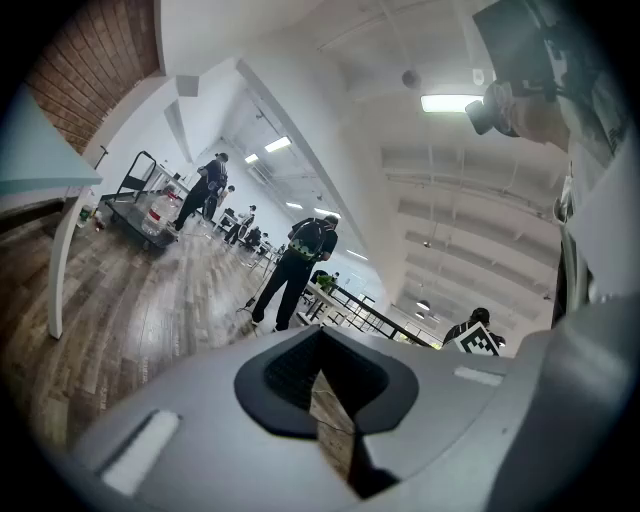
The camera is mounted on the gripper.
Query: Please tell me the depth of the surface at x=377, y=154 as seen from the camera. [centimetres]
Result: 241.9 centimetres.
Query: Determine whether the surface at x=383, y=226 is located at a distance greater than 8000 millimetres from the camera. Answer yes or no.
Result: No.
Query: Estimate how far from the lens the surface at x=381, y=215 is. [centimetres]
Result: 322.5 centimetres.
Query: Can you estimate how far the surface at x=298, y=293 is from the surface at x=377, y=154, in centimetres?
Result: 277.5 centimetres.
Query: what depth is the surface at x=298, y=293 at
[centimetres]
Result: 185.6 centimetres.
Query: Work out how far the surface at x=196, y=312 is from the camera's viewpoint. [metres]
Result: 1.117 metres.
